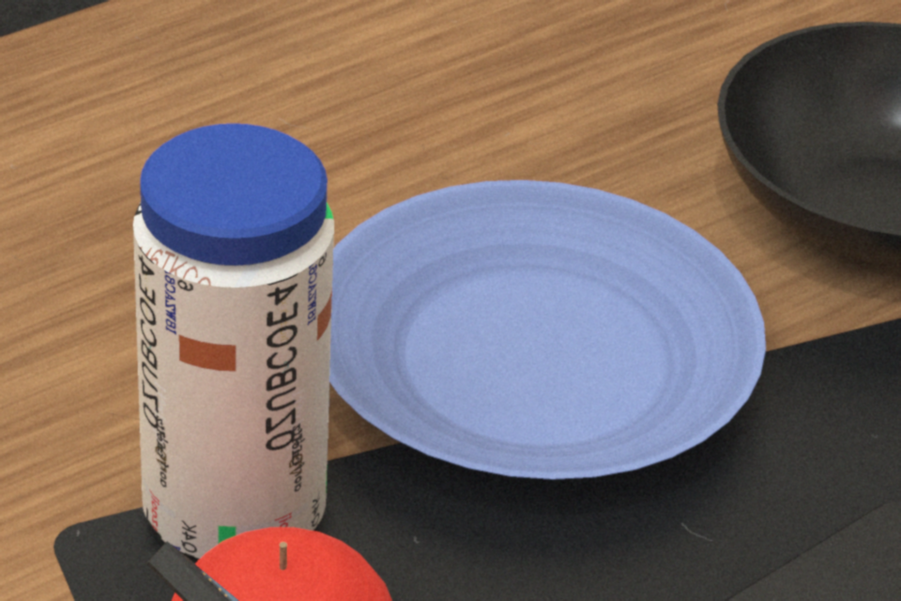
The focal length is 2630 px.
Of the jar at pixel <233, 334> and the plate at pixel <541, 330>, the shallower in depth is the jar.
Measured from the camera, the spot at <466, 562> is 93.4 centimeters away.
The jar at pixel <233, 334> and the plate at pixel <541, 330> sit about 20.5 centimeters from each other.
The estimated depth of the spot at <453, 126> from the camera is 113.6 centimeters.
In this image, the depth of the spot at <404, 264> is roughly 104.2 centimeters.
